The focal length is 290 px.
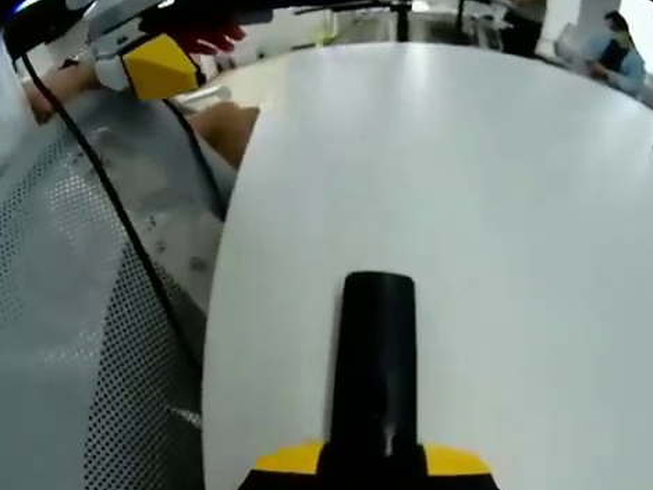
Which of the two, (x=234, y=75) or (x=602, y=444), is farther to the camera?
(x=234, y=75)

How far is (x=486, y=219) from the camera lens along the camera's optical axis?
183 millimetres

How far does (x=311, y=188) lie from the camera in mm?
224

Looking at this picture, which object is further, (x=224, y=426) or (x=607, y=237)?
(x=607, y=237)

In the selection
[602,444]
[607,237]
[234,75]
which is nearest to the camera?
[602,444]

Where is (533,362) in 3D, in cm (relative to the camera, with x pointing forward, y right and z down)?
(11.8, 10.9, 5.9)

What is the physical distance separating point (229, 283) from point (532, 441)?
196 millimetres

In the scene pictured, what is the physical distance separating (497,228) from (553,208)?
0.067 metres

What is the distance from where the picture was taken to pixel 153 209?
170 mm

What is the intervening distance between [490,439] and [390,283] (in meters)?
0.092

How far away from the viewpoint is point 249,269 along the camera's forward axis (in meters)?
0.184

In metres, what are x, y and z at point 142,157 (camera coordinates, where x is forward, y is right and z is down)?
(0.170, -0.128, -0.065)

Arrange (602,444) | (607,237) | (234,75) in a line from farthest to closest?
(234,75) → (607,237) → (602,444)

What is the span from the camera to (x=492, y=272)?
0.157 m

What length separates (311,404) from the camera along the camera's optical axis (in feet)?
0.417

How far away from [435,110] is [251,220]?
23.2cm

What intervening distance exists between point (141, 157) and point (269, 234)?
11.0cm

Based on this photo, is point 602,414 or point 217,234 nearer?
point 602,414

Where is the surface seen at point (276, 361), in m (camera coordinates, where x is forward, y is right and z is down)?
(0.144, -0.027, 0.059)

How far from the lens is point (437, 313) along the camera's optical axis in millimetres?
146

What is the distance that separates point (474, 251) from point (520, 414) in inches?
4.01

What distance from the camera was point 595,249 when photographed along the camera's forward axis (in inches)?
6.09

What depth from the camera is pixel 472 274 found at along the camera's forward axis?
0.517ft
